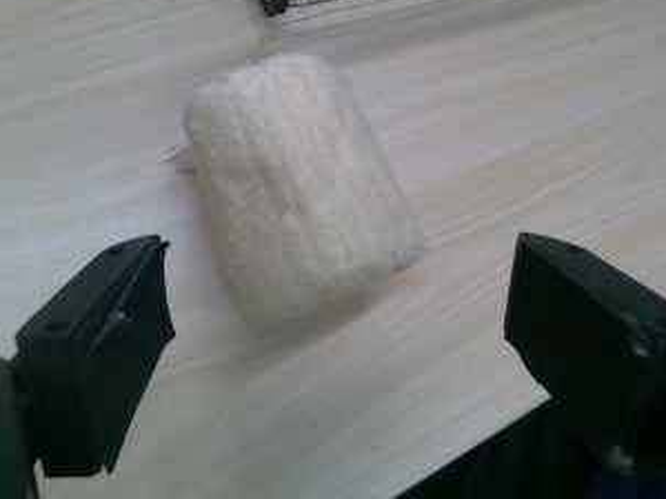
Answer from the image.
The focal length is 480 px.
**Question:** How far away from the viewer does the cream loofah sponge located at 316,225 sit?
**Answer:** 5.4in

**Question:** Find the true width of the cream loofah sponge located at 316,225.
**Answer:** 2.3in

